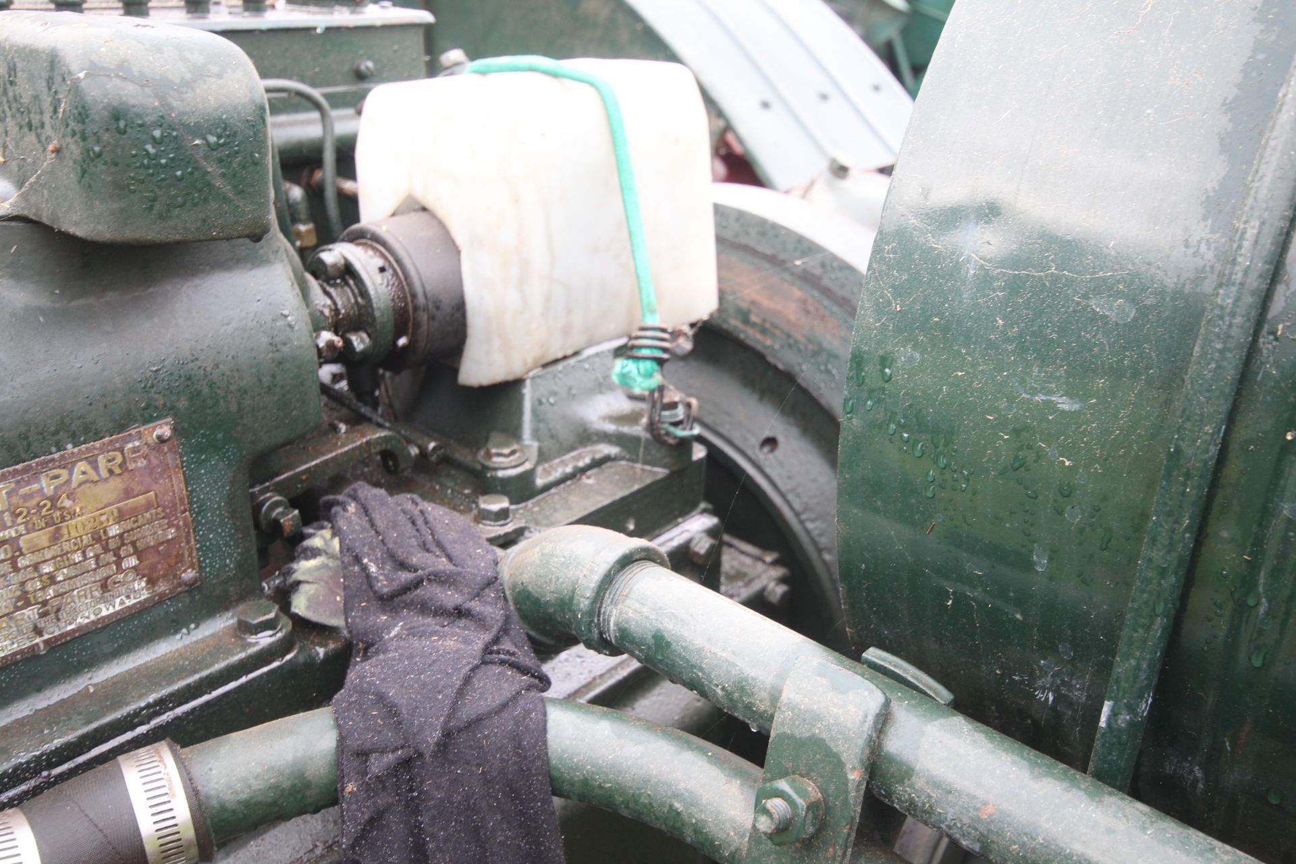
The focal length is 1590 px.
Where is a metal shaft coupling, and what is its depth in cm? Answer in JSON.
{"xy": [389, 293], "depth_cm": 104.5}
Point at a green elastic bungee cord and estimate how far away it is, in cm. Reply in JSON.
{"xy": [630, 202], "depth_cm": 111.0}
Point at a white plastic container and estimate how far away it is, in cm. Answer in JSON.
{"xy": [550, 202], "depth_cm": 108.0}
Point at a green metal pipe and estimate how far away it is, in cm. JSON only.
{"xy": [266, 773], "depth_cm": 83.7}
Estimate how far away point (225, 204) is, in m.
0.86
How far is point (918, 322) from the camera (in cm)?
81.0
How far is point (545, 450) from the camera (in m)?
1.15
